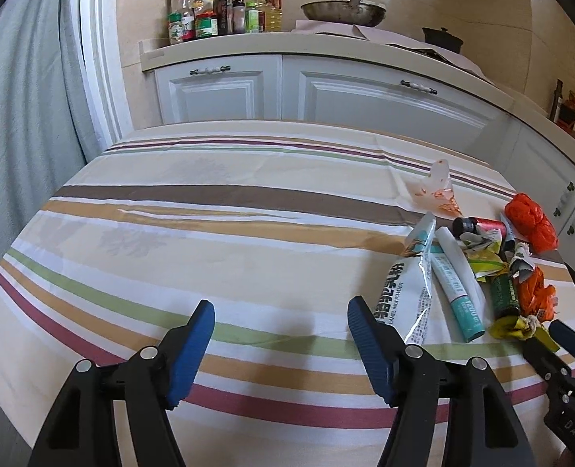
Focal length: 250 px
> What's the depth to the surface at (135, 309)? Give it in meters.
Roughly 0.135 m
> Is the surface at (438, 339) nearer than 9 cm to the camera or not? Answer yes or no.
No
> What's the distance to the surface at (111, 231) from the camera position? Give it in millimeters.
Roughly 189 mm
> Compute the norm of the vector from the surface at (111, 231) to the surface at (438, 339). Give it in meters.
Roughly 0.283 m
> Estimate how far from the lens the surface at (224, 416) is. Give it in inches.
Roughly 3.7 in
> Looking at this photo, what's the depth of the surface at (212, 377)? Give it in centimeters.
Roughly 11.0 cm
